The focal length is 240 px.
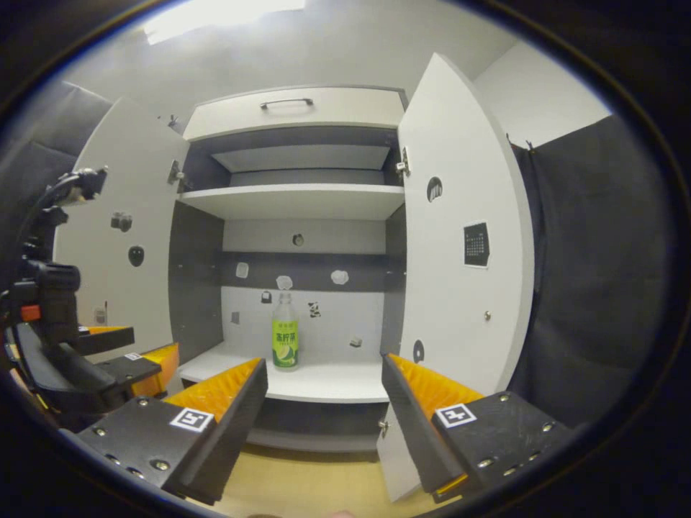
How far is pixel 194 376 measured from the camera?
363mm

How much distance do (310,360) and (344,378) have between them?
13.7 centimetres

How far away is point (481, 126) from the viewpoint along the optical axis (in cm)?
14.9

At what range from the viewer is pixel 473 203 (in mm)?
191

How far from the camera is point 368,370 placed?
541mm

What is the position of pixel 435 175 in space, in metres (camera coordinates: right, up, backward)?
(0.120, 0.124, -0.271)

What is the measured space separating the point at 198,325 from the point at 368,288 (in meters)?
0.501

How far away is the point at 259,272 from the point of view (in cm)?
66.6

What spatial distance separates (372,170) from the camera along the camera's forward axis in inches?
26.75

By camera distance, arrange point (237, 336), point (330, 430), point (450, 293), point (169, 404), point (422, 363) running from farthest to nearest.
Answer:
point (237, 336), point (330, 430), point (422, 363), point (450, 293), point (169, 404)

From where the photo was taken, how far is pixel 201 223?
512 millimetres

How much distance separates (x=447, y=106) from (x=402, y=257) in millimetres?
342

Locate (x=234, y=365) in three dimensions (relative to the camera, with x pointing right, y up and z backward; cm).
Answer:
(-27.2, -30.3, -47.0)

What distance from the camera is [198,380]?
362 mm

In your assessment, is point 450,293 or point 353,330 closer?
point 450,293

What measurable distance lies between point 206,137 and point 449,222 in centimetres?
52.5

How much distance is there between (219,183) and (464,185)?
0.643m

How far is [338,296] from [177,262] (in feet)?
1.495

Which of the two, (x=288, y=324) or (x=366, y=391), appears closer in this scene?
(x=366, y=391)

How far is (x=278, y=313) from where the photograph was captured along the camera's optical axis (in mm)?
507

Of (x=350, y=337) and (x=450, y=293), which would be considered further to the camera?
(x=350, y=337)

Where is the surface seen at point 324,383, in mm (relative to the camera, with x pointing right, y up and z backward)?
(-39, -320, -449)

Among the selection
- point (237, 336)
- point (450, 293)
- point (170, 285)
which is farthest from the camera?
point (237, 336)
